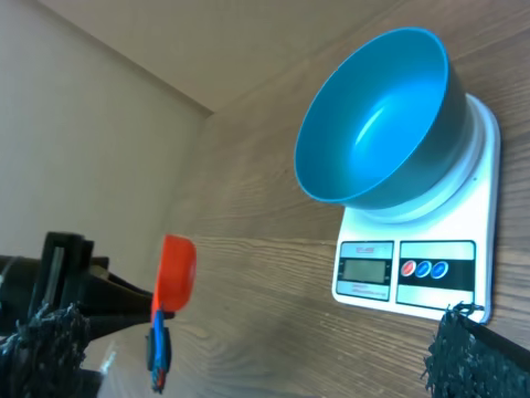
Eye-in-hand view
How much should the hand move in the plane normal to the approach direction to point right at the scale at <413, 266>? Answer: Right 5.0 inches / down 4.4 inches.
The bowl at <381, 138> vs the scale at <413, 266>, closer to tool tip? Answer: The scale.
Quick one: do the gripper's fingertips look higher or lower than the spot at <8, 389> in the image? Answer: Higher.
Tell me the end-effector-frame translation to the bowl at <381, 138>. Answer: Right 4.7 inches / down 1.1 inches / forward 11.5 inches.
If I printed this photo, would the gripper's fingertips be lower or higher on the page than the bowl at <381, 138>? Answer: Lower.
